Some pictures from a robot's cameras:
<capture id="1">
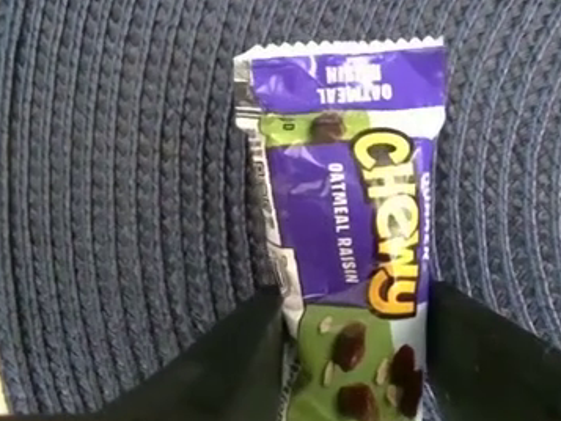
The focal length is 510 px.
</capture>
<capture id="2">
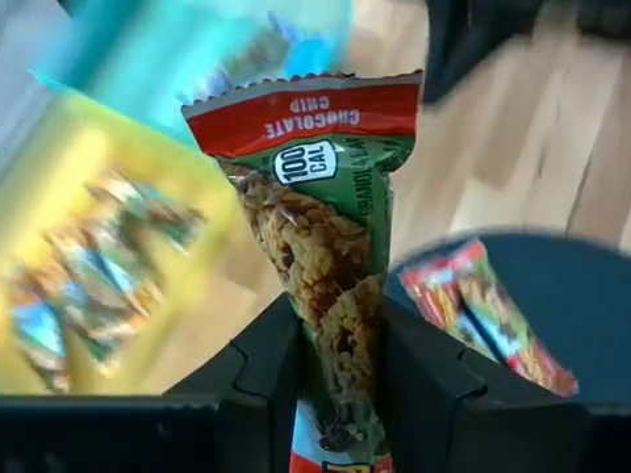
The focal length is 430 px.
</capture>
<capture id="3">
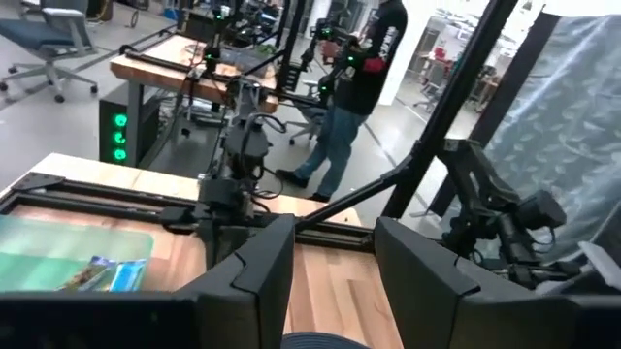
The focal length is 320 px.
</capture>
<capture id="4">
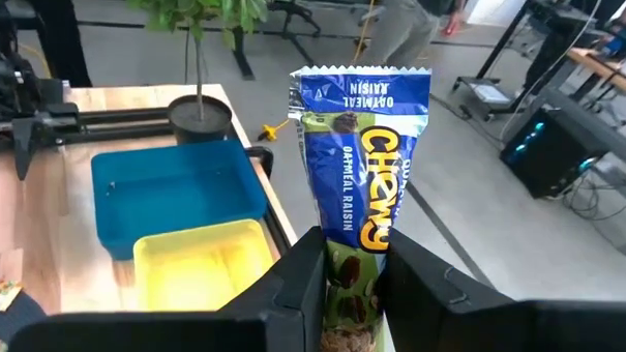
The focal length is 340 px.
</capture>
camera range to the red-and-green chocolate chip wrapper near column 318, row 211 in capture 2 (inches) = 3.2
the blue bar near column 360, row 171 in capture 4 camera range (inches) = 3.3
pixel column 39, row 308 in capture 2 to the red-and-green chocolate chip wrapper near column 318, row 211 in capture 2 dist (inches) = 15.0
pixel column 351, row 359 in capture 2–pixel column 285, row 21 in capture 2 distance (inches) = 16.7
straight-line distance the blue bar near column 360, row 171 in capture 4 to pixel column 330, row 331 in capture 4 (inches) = 1.8
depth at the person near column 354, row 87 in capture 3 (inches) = 73.9
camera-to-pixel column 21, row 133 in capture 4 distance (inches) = 16.5
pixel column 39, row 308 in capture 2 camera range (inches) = 14.4
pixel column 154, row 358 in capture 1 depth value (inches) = 4.4
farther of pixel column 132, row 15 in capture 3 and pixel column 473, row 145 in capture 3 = pixel column 132, row 15 in capture 3
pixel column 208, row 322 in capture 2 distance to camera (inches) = 14.6
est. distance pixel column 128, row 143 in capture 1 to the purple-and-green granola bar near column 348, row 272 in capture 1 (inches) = 2.2
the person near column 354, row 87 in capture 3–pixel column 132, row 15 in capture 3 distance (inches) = 199.9
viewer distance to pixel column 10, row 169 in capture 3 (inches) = 71.2
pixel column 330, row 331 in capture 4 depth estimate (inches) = 3.6
